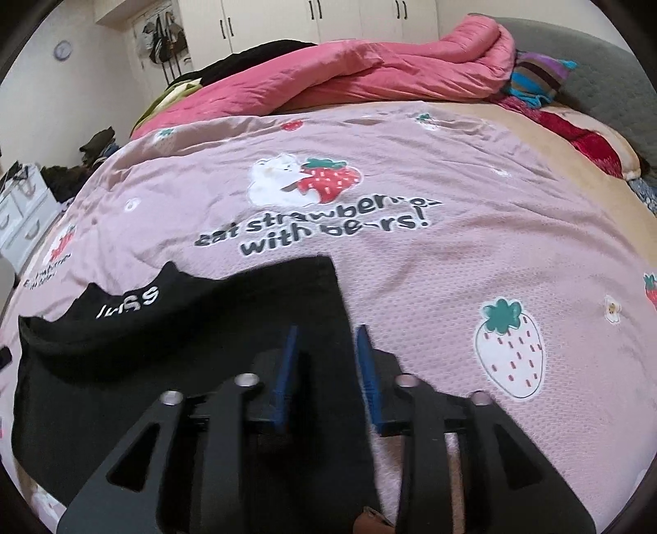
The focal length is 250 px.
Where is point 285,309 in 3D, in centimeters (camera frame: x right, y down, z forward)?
(-2.7, 2.5, 16.0)

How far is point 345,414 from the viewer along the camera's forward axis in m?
0.114

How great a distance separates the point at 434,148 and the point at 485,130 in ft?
0.624

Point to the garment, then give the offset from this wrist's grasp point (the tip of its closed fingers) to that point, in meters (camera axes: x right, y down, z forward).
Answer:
[164,328], offset (-0.114, 0.004, 0.016)

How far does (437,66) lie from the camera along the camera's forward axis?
61.7 cm

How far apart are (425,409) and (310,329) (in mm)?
96

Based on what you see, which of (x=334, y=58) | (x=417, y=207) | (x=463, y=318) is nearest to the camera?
(x=463, y=318)

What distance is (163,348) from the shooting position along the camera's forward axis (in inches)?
5.64

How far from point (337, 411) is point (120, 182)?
597 millimetres

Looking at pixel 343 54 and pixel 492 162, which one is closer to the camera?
pixel 492 162

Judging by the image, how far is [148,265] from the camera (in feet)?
0.760

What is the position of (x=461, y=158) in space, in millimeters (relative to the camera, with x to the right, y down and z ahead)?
(195, -161, 301)

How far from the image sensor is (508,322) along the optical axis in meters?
0.145

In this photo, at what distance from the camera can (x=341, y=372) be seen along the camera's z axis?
0.130 m

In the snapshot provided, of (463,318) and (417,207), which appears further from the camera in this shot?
(417,207)

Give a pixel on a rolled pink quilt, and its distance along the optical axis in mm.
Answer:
(369, 69), 607 mm

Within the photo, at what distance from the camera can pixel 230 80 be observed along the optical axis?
0.537m

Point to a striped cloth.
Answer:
(538, 78)

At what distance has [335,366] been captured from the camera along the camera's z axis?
0.132 meters

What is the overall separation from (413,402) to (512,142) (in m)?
0.512
